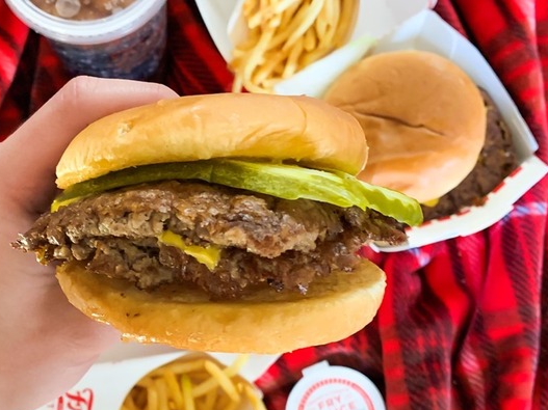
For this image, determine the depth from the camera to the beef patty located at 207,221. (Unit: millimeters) Maybe 327 mm.
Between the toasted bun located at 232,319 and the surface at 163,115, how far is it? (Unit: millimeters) About 68 mm.
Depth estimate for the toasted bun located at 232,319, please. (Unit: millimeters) Looks like 341 mm.
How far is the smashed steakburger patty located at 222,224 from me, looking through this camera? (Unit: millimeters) The camera is 327 mm from the smashed steakburger patty located at 222,224.
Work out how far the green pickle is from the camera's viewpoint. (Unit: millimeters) The green pickle sits about 334 mm away.
